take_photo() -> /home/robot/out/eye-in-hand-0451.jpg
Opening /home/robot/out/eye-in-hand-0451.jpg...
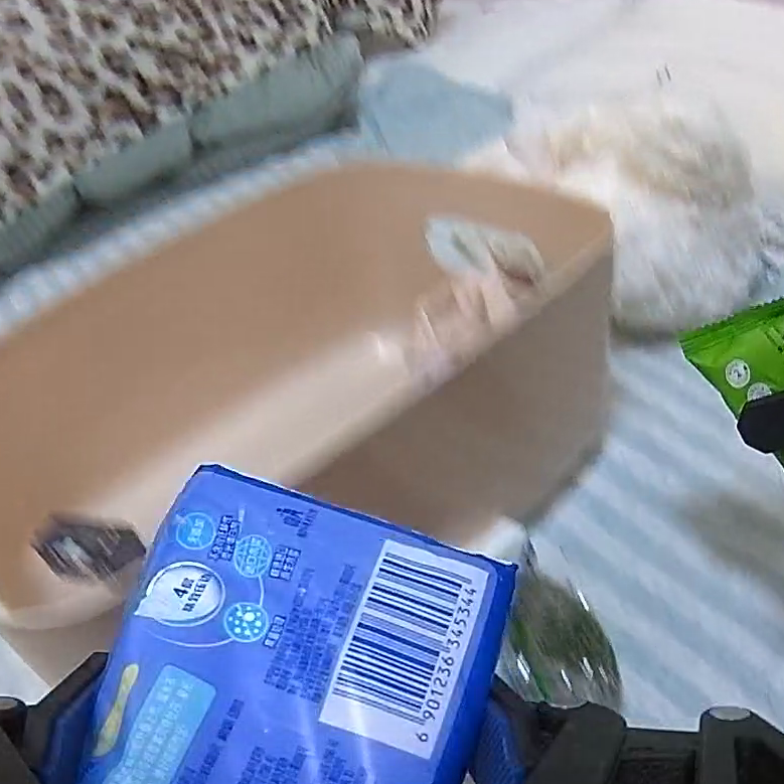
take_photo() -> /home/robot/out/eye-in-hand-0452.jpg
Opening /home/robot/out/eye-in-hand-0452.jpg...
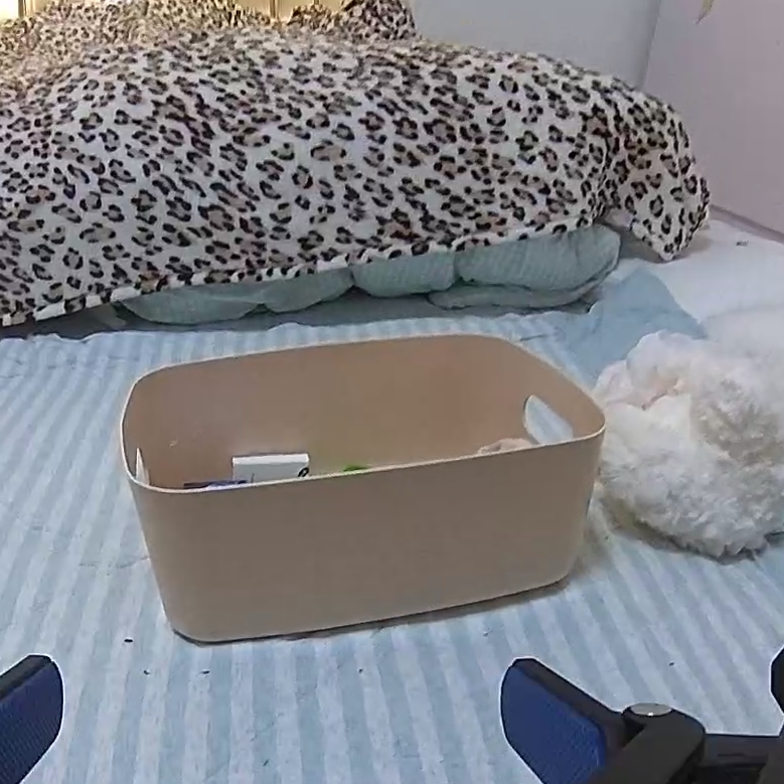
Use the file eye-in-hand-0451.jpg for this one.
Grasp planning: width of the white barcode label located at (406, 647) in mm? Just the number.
19

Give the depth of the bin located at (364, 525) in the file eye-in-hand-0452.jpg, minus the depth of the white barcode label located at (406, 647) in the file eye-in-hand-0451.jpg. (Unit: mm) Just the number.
290

